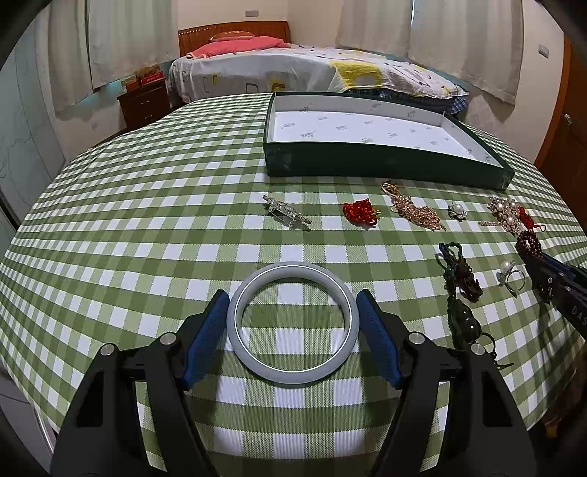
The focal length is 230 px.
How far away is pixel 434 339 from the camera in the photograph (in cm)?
10.4

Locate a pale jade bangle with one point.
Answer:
[292,363]

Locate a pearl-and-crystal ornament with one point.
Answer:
(506, 215)

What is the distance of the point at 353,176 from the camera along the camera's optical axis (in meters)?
0.206

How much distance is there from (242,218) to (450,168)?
0.709 feet

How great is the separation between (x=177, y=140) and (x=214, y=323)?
0.292 meters

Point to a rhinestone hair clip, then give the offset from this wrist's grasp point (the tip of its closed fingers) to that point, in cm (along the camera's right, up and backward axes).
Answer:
(287, 216), offset (-0.5, 5.0, -3.9)

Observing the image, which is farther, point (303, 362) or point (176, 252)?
point (176, 252)

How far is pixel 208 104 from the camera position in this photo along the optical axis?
45.6 centimetres

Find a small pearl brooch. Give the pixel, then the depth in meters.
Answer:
(456, 211), 0.172 meters

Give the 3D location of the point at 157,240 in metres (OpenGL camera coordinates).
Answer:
(-0.107, -0.003, -0.154)

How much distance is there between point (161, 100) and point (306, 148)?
2.111 meters

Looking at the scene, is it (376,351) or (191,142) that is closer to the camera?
(376,351)

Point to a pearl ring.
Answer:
[512,275]

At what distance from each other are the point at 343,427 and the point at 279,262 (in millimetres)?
101

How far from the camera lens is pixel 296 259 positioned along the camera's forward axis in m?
0.144

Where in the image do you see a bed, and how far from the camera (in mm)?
(311,69), 513 mm

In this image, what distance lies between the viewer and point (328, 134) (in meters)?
0.267

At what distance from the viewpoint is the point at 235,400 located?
87 mm

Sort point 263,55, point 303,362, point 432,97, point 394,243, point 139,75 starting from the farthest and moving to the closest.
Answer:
point 139,75
point 432,97
point 263,55
point 394,243
point 303,362

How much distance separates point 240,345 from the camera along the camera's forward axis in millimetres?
102

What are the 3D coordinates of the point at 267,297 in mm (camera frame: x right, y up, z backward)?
(-15, -34, -126)

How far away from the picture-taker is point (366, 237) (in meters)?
0.156
